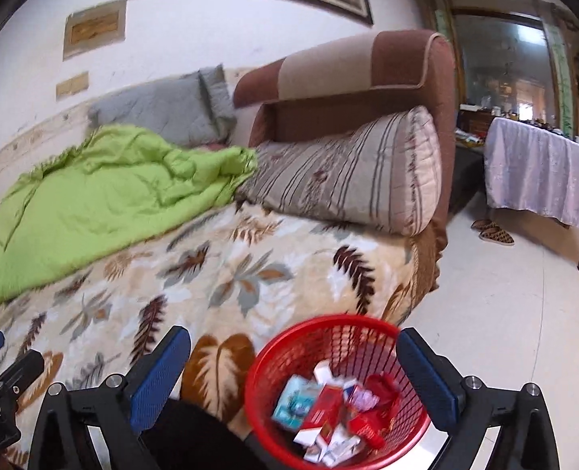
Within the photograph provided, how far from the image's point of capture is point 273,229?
599 mm

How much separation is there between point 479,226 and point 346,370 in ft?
5.041

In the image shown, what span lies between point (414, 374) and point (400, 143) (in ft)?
1.668

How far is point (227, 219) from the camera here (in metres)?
0.683

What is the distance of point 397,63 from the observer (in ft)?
1.537

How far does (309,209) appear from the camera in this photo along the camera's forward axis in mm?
606

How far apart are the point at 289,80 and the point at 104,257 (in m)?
0.862

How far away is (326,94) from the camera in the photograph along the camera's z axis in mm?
695

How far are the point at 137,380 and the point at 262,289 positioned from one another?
0.334m

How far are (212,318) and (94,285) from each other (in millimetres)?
381

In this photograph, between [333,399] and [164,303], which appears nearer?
[333,399]

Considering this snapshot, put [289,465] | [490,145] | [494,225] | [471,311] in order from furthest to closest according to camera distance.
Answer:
[494,225] > [490,145] > [471,311] > [289,465]

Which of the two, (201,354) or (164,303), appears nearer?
(201,354)

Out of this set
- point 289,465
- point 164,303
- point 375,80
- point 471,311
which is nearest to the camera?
point 289,465

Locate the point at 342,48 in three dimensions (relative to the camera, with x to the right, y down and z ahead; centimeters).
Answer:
(15.5, -58.1, 58.7)

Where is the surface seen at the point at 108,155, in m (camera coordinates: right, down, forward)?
(-0.688, -0.324, 0.725)

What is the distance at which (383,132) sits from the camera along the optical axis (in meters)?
0.533

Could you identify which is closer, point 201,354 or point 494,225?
point 201,354

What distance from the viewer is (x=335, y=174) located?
0.590 metres

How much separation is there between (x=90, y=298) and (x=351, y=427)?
1.860ft

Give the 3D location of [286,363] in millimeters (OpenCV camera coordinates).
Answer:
(-5, 169, 295)

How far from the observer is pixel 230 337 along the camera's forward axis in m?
0.312

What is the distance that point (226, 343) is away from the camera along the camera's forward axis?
0.991 feet
